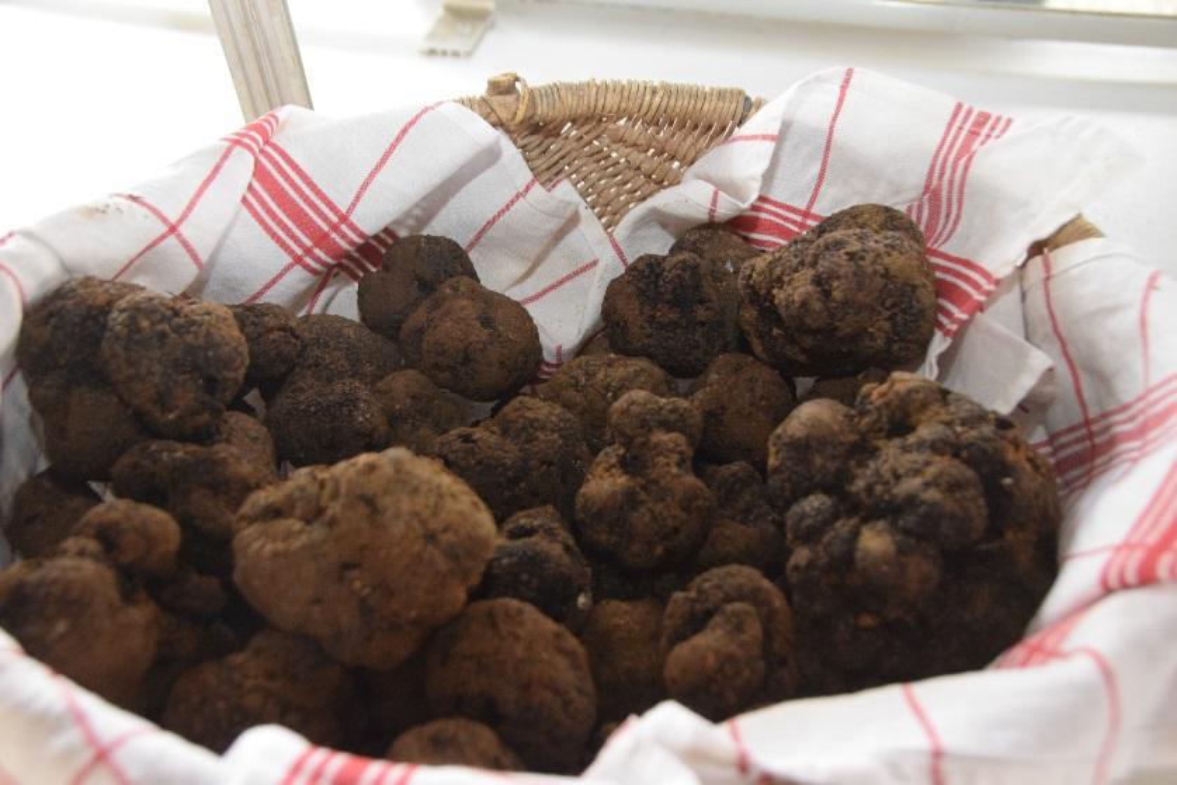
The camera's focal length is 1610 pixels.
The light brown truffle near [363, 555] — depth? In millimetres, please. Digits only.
450
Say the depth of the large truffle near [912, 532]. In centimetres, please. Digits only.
46.3
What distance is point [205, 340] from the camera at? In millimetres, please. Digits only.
519
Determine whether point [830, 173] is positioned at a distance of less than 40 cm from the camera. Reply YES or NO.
NO
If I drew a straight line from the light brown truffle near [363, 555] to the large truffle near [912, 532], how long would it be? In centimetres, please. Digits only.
15.7
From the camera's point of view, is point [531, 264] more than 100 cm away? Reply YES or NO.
NO
